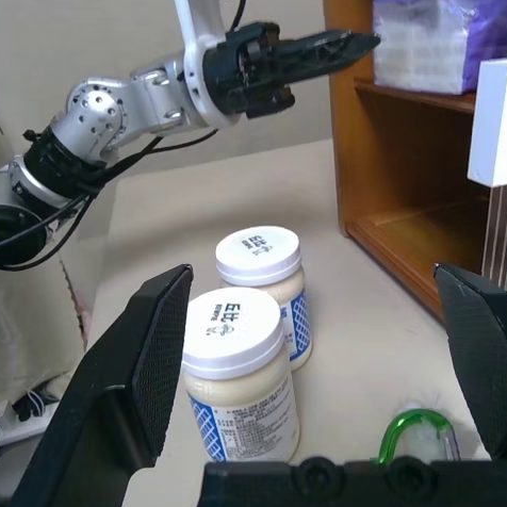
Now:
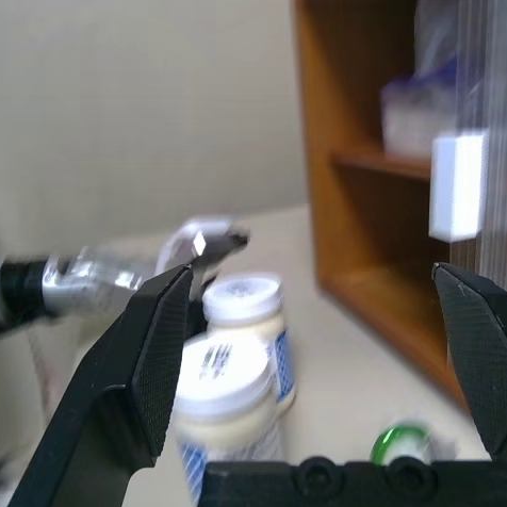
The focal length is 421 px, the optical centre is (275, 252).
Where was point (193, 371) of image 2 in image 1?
[201, 326]
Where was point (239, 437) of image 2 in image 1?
[250, 395]
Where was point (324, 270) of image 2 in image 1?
[348, 211]
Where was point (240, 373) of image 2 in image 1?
[251, 330]
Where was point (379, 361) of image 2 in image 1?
[403, 310]
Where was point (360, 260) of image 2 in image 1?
[387, 201]
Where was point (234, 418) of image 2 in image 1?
[245, 376]
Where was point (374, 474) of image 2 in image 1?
on the gripper
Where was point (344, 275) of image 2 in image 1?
[369, 217]
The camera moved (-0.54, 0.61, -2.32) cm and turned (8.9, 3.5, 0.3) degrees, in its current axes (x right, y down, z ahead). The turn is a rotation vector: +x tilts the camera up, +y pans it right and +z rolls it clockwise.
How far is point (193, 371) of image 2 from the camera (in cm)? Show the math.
Match in image 1: (201, 326)
Lens distortion: small
With the camera's turn undone = (201, 326) rotated by (-8.9, -3.5, -0.3) degrees = (171, 398)
Shift in y = 398 - 371 = 27 px
Pixels from centre = 398 - 252 = 146 px
Depth = (focal length * move down - pixels from centre * move ahead) / shift = (421 * 0.61 - 146 * (-2.32)) / 27 = (256.81 - (-338.72)) / 27 = 595.53 / 27 = 22.1 cm
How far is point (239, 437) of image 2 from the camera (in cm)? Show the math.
Match in image 1: (250, 395)
Lens distortion: small
With the camera's turn undone = (250, 395) rotated by (-8.9, -3.5, -0.3) degrees = (222, 474)
Shift in y = 474 - 437 = 37 px
Pixels from centre = 474 - 252 = 222 px
Depth = (focal length * move down - pixels from centre * move ahead) / shift = (421 * 0.61 - 222 * (-2.32)) / 37 = (256.81 - (-515.04)) / 37 = 771.85 / 37 = 20.9 cm
